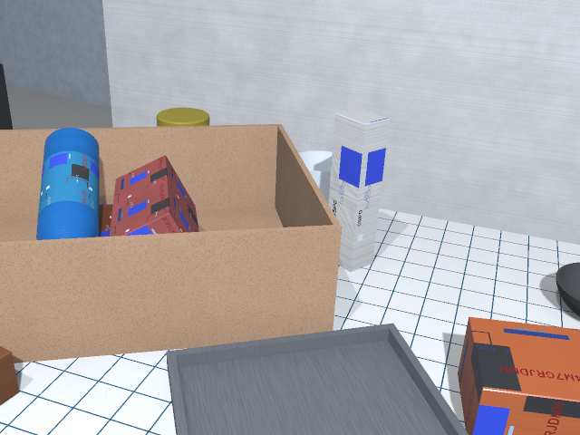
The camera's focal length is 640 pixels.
lens-to-box at pixel (357, 182) distance = 69.1 cm
the bottle at pixel (69, 186) range from camera = 65.5 cm
range the box at pixel (357, 182) to the bottle at pixel (69, 186) = 30.3 cm
depth to the spot at pixel (482, 135) = 113.7 cm
